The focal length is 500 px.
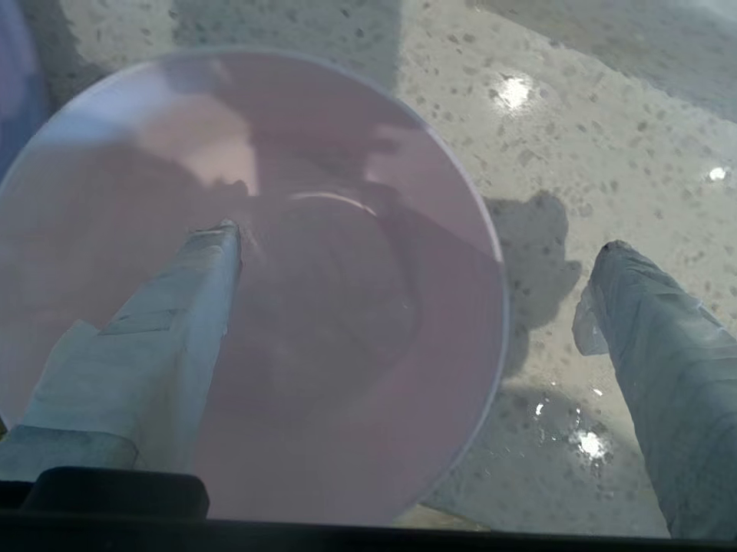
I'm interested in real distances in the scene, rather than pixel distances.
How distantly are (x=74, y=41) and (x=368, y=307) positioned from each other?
125mm

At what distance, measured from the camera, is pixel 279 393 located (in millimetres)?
167

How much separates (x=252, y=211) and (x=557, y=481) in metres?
0.140

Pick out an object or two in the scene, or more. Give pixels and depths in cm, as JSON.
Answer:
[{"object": "pink bowl", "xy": [307, 368], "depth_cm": 16.5}, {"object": "counter", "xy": [645, 137], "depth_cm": 16.0}]

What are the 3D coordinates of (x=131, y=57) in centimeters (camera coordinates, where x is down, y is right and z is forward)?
(-6.9, -7.4, 15.5)

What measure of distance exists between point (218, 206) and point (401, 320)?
0.230ft

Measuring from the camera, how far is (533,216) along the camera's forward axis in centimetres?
16.3

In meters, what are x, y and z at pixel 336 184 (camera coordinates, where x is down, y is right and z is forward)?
(-0.029, -0.010, 0.157)

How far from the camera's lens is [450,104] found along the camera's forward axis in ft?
0.517

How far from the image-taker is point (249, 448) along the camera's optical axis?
16.2cm

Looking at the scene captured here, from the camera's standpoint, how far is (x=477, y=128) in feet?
0.522

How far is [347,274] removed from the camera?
16.2cm

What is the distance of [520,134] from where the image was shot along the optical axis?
0.159 metres

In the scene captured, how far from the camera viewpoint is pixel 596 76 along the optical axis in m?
0.156

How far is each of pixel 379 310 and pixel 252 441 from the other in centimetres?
6.0
